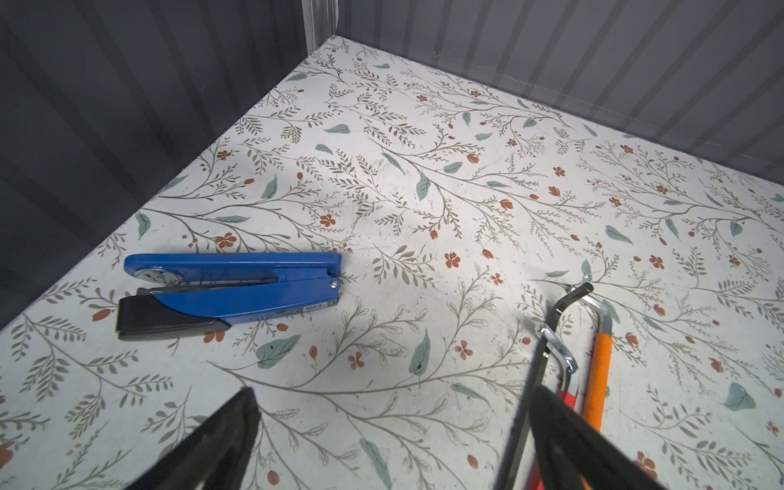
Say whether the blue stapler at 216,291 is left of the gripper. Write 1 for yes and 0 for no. 1
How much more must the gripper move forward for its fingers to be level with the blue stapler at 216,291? about 10.1 centimetres
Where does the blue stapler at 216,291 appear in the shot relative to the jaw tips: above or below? above
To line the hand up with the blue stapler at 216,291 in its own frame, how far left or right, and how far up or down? left 12.3 centimetres, down 2.8 centimetres
